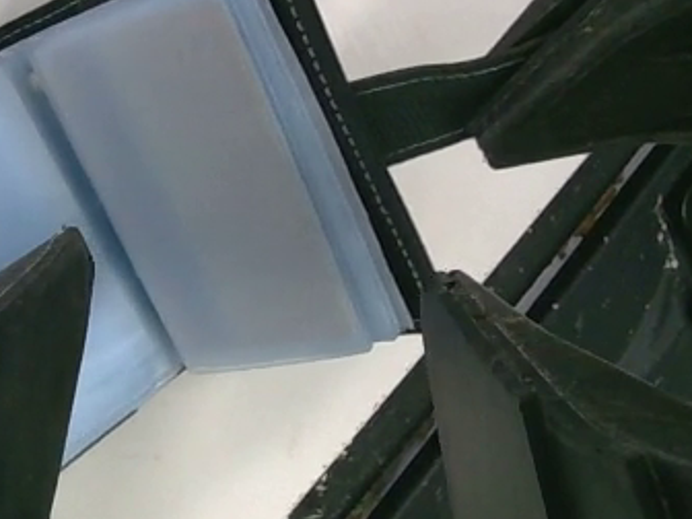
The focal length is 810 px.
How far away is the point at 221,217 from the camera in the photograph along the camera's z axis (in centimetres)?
17.3

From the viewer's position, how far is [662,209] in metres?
0.345

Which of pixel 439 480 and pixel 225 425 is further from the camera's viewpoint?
pixel 439 480

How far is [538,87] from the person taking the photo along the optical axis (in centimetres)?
14.2

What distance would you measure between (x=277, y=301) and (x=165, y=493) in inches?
3.31

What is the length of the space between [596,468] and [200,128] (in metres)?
0.115

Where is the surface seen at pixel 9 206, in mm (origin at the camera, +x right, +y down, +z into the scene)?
(-79, -12, 183)

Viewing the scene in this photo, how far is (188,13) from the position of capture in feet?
0.492

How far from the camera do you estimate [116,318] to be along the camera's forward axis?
200mm

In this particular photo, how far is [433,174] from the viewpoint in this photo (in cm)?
27.0

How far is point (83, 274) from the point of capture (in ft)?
0.482

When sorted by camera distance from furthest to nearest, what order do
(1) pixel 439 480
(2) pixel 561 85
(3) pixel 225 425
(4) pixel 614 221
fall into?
(4) pixel 614 221 > (1) pixel 439 480 > (3) pixel 225 425 > (2) pixel 561 85

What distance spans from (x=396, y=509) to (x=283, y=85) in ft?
0.595

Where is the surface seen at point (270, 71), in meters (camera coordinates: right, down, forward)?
(-0.014, -0.036, 0.152)

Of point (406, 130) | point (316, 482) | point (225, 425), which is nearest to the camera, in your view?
point (406, 130)

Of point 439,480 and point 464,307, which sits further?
point 439,480

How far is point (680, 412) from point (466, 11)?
0.208m

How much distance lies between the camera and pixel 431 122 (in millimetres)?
158

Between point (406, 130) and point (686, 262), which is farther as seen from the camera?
point (686, 262)

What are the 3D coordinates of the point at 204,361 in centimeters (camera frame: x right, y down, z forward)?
(-3.5, 2.5, 20.0)

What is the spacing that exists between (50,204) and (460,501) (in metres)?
0.119

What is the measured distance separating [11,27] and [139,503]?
0.431 ft

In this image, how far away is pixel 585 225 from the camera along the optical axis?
0.326 metres
